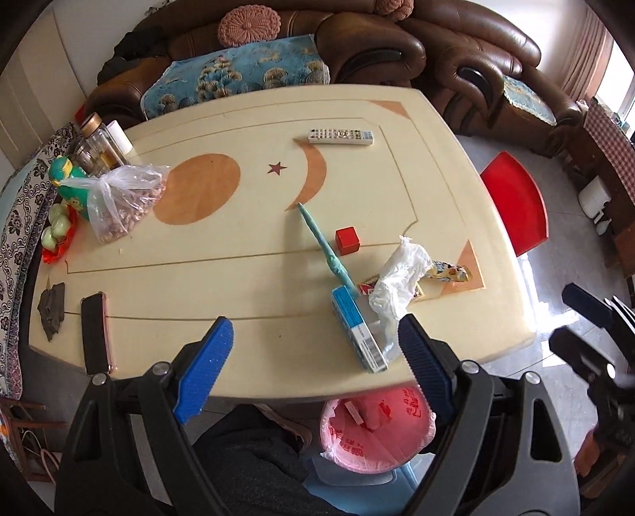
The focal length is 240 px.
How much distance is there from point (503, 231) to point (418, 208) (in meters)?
0.204

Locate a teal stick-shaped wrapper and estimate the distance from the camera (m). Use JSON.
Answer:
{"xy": [323, 246], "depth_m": 0.350}

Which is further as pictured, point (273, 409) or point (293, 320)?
point (273, 409)

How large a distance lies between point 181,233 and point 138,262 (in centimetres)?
10.9

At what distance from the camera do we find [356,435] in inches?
21.17

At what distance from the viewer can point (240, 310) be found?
34.3cm

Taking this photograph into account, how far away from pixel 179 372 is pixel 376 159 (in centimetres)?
49.5

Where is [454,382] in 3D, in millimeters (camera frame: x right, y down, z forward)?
(45, 42, 63)

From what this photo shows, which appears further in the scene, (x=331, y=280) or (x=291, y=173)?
(x=291, y=173)

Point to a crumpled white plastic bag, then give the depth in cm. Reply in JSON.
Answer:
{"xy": [401, 278], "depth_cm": 30.5}

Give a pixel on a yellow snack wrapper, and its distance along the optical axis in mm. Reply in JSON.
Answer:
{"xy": [448, 274], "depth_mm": 338}

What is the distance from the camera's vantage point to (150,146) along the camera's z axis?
20.70 inches

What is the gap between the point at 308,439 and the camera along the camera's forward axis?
0.578 meters

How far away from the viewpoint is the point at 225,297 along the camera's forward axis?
13.81 inches

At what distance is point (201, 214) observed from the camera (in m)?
0.416

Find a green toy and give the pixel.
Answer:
[78, 196]

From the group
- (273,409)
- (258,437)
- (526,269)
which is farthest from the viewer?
(526,269)

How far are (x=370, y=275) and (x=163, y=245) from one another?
0.373 m

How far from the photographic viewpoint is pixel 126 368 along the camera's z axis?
292 millimetres

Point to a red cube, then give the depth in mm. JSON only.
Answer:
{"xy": [347, 240], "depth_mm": 356}

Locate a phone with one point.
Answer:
(95, 331)

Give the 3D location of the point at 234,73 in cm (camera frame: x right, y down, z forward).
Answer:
(-37.5, -82.2, 82.8)

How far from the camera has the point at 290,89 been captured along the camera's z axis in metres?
0.609
